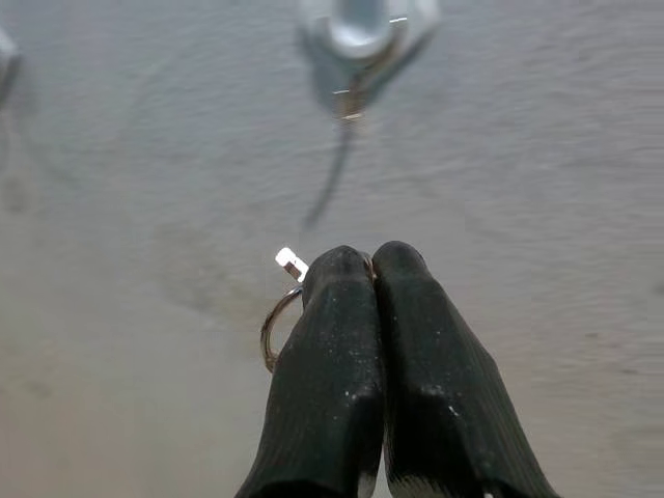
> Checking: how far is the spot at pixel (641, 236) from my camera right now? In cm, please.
14.8cm
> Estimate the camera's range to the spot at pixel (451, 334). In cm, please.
6.5cm
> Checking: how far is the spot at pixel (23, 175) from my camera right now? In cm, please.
27.7cm
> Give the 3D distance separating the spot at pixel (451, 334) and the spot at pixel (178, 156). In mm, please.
196mm
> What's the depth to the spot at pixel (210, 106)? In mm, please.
205mm
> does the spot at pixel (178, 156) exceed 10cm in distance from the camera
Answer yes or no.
Yes
